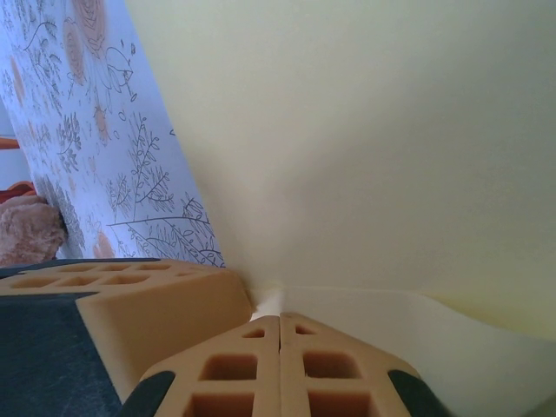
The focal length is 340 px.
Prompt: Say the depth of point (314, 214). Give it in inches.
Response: roughly 2.7 inches

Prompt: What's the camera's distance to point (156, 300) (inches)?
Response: roughly 3.1 inches

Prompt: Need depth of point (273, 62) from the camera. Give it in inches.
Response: roughly 2.6 inches

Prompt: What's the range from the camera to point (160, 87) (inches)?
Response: roughly 4.1 inches

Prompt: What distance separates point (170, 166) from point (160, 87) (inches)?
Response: roughly 1.1 inches

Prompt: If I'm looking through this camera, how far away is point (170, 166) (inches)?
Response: roughly 4.8 inches

